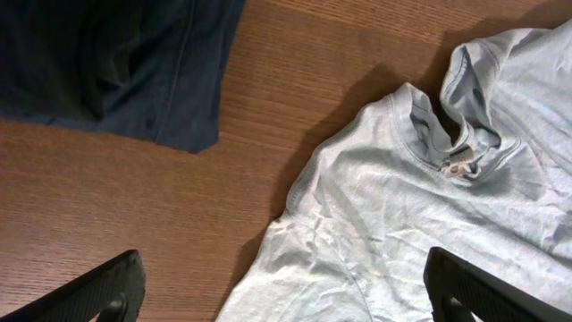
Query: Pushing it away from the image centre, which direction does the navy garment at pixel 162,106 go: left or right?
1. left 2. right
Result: 1. left
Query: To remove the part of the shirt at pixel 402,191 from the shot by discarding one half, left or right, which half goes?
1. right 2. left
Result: 1. right
